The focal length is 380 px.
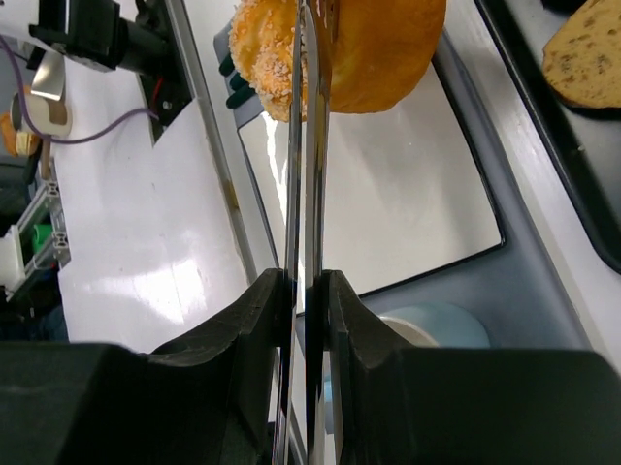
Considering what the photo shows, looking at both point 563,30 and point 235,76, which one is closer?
point 563,30

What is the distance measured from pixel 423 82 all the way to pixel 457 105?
0.033 metres

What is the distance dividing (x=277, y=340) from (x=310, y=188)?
55 mm

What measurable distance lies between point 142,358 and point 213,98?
0.487 m

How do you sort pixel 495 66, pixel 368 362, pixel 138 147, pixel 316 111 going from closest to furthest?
1. pixel 368 362
2. pixel 316 111
3. pixel 495 66
4. pixel 138 147

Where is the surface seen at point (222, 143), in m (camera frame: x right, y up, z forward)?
(-0.119, 0.106, 0.470)

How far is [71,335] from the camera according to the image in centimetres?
77.6

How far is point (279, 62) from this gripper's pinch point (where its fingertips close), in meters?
0.123

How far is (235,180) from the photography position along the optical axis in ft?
1.492

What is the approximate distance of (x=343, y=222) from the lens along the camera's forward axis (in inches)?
13.66

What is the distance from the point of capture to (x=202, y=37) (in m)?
0.494

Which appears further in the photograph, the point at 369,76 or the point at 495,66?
the point at 495,66

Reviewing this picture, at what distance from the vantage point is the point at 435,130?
0.288 metres

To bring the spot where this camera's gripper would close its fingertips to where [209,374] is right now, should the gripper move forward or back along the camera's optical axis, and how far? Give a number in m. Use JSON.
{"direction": "back", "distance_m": 0.089}

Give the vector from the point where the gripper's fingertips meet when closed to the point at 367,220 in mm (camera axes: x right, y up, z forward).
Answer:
(47, 27, 182)

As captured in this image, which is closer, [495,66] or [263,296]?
[263,296]

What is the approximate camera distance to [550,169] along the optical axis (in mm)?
255

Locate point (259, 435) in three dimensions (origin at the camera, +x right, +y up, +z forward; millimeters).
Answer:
(-17, -57, 105)

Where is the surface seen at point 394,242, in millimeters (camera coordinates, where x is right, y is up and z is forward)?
(62, -11, 313)

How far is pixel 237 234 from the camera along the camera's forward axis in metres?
0.451

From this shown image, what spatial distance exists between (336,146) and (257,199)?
11.4 cm

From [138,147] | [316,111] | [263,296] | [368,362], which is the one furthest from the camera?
[138,147]

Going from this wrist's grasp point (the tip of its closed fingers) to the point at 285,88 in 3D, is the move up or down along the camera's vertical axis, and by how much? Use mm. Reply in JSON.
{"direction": "up", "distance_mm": 95}

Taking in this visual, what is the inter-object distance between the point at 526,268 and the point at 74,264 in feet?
2.660

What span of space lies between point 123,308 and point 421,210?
0.545 metres

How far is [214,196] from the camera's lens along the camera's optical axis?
47.5cm

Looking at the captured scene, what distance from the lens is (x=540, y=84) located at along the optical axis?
9.75 inches
